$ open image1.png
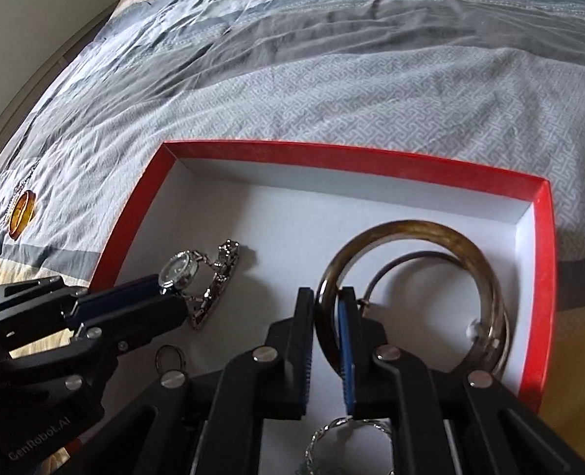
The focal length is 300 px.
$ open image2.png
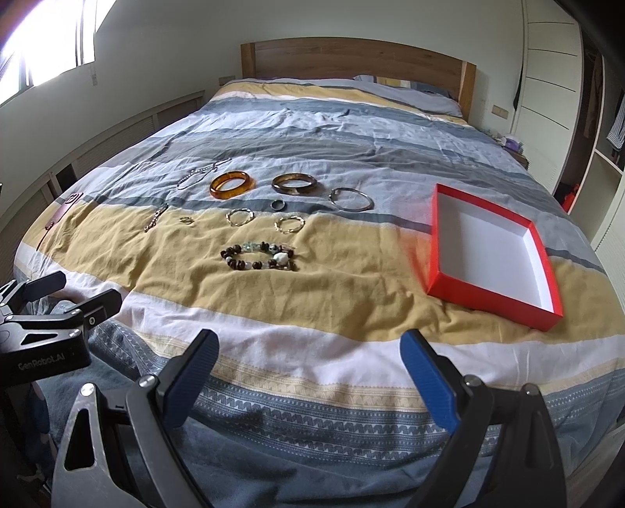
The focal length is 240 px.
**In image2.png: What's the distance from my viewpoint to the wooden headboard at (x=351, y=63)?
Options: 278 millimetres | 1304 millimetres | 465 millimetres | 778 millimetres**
1304 millimetres

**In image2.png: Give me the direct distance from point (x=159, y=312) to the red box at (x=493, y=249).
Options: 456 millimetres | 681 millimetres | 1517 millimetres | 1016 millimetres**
456 millimetres

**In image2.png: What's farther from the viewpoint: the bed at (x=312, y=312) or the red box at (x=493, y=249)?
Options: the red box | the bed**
the red box

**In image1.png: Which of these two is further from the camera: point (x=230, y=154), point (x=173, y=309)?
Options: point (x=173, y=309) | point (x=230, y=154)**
point (x=230, y=154)

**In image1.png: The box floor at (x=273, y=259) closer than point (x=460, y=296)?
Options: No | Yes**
No

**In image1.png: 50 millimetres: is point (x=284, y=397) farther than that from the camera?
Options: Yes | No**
Yes

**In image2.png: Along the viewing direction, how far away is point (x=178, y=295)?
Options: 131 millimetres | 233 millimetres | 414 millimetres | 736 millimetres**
233 millimetres

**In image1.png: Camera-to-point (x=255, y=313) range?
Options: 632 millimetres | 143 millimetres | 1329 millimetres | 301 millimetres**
143 millimetres

